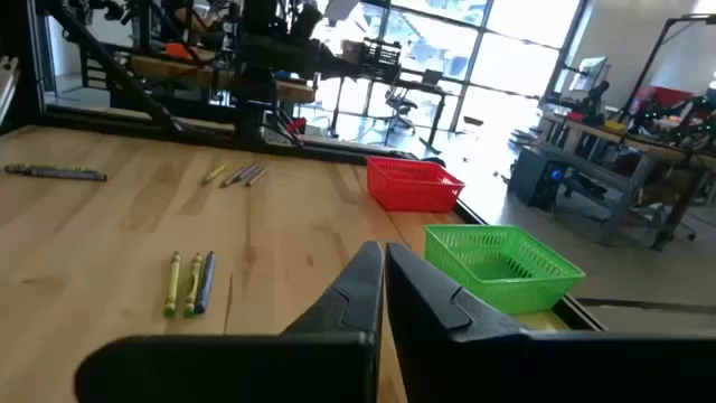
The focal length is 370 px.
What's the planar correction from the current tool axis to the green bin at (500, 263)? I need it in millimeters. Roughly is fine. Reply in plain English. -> Depth aside, aligning with the green bin needs a move of 180 mm to the right and 192 mm down.
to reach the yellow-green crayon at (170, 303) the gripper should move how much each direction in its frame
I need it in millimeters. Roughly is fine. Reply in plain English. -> From the current fingertip position, the yellow-green crayon at (170, 303) is reached by moving 167 mm to the left, 133 mm down and 158 mm forward.
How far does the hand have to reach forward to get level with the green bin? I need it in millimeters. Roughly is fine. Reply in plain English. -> Ignoring sideways offset, the green bin is ahead of the fingertips along the gripper's axis by 326 mm.
